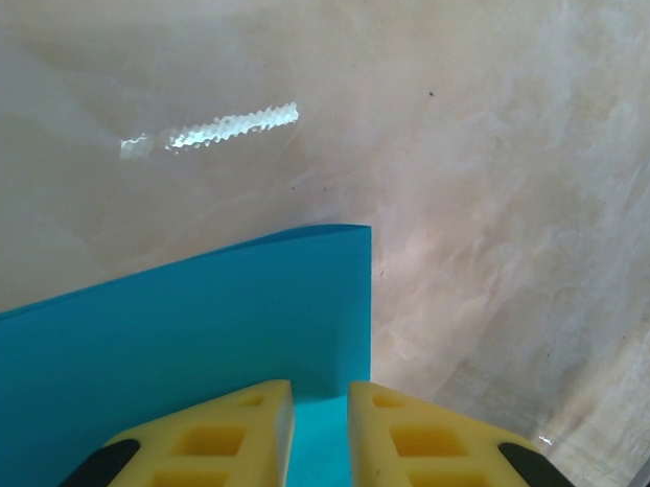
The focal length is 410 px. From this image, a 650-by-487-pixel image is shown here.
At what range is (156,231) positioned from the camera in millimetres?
66

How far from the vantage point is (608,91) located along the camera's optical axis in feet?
0.474

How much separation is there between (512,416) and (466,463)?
0.417 ft

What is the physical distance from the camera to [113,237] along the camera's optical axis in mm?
63

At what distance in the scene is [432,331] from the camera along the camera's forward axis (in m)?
0.119

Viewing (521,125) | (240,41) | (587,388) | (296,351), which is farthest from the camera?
(587,388)

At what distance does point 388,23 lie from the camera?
8.3cm

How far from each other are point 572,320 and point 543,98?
0.102 metres

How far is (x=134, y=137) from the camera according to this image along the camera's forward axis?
0.201 feet

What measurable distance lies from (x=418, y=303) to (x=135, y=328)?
0.237 ft

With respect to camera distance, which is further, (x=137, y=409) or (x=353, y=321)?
(x=353, y=321)

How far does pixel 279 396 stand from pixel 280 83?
2.32 inches

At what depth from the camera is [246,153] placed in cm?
7.2

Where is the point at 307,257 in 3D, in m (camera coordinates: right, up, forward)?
(-0.004, -0.003, 0.083)

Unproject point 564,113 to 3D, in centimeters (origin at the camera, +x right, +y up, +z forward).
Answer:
(7.6, 4.1, 13.1)

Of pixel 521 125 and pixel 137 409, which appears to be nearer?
pixel 137 409

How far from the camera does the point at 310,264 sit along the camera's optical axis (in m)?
0.084

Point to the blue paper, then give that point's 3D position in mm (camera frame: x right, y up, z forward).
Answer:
(196, 329), at (-23, -16, 74)
